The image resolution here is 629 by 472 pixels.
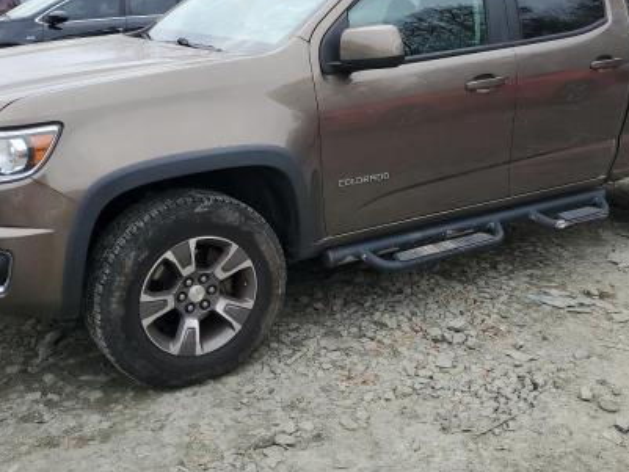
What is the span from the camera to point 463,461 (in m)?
2.90

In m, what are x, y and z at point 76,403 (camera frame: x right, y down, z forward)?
(-0.96, 0.67, 3.27)

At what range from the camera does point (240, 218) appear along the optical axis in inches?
128

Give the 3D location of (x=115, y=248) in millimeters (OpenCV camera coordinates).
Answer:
(-757, 46, 3046)

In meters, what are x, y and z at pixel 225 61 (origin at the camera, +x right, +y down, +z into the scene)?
(-0.37, -0.72, 3.23)

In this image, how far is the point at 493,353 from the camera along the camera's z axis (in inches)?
143

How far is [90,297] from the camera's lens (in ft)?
10.2

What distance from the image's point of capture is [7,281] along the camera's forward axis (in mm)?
2953

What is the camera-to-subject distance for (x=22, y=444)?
3.02m

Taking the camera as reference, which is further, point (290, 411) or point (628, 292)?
point (628, 292)

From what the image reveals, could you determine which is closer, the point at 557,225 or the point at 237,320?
the point at 237,320

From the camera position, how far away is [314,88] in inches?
131

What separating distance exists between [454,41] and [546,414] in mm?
1775

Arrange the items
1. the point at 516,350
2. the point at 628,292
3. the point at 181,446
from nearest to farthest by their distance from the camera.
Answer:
the point at 181,446 → the point at 516,350 → the point at 628,292

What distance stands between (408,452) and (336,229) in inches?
41.7

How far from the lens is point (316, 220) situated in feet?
11.4

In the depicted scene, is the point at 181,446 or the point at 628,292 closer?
the point at 181,446

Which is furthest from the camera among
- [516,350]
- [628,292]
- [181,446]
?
[628,292]

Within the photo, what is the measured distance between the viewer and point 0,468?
289cm

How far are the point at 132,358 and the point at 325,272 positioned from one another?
1584 millimetres

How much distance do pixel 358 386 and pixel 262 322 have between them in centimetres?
49

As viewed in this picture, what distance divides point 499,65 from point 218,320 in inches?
72.3

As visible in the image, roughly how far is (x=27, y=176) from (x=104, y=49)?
1.10m
